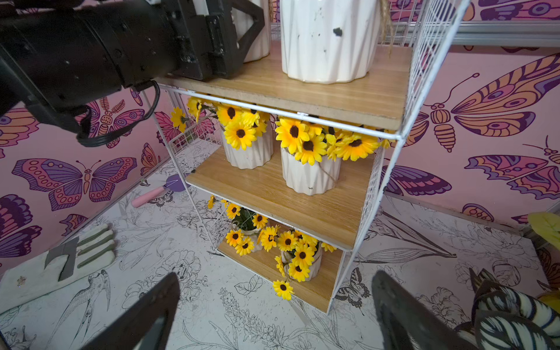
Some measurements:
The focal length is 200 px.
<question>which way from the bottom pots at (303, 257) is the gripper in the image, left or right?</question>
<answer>left</answer>
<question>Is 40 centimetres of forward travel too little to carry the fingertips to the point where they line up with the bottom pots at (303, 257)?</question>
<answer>no</answer>
